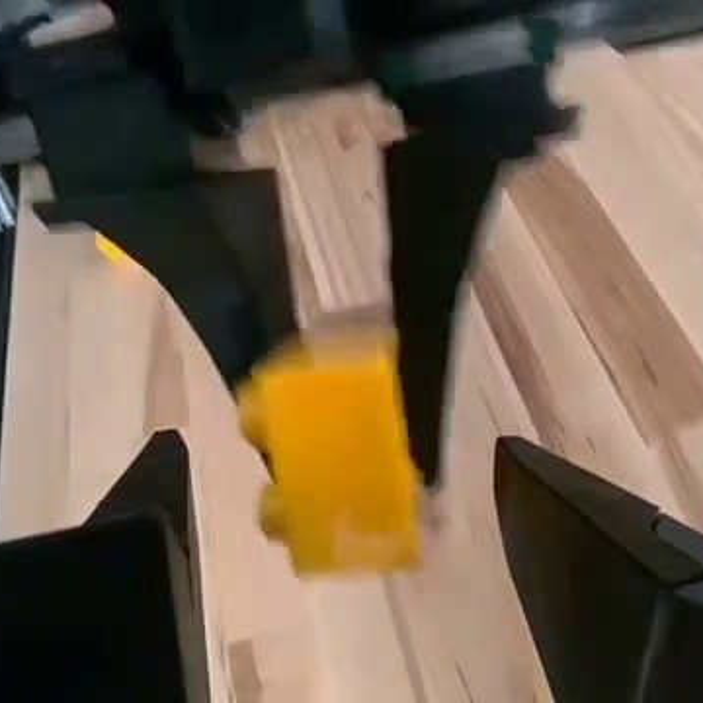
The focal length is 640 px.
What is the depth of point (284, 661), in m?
0.29
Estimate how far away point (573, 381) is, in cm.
32.3
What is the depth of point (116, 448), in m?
0.38
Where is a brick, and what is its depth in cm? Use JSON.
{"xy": [330, 471], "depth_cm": 9.6}
